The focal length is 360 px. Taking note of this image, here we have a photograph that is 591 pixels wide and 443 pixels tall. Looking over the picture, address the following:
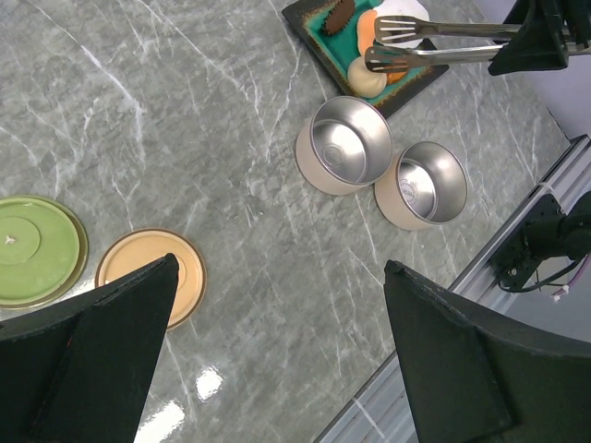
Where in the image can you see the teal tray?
[309, 20]

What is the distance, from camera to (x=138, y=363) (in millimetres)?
113

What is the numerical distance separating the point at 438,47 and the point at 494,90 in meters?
0.134

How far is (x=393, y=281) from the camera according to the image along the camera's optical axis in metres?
0.134

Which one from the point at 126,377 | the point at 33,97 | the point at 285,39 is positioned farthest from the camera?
the point at 285,39

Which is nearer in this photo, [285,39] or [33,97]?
[33,97]

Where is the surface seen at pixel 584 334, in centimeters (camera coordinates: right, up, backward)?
(49.6, -18.9, -61.0)

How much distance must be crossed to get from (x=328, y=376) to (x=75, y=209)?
351 millimetres

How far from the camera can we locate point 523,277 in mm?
573

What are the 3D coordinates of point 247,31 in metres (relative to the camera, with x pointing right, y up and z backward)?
(-0.065, 0.264, -0.493)

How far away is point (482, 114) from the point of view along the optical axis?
0.623 metres

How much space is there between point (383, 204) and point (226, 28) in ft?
1.049

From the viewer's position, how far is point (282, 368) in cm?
43.0

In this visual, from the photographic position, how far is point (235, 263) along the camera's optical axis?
43.3cm

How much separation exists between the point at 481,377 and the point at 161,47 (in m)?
0.497

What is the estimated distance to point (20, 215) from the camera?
1.172 feet

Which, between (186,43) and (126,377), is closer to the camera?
(126,377)

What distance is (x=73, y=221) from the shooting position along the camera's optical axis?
1.229 feet
